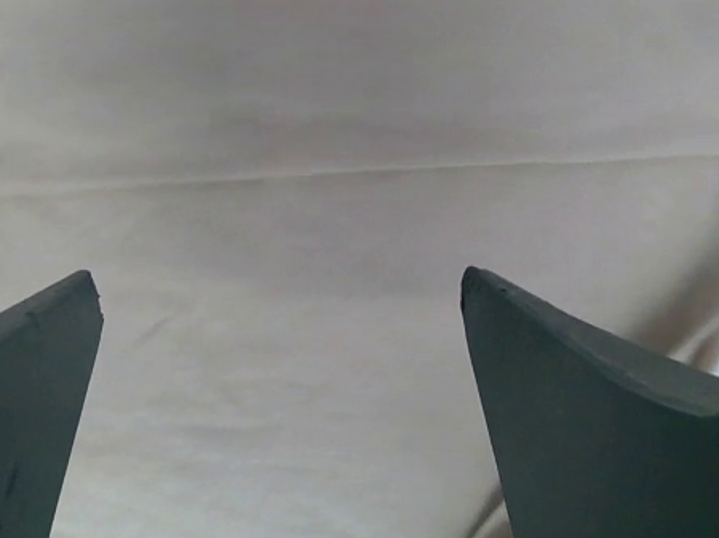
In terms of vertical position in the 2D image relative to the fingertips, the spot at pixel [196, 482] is further down.
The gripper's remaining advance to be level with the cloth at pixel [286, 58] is 4.0 in.
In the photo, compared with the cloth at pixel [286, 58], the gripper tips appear lower.
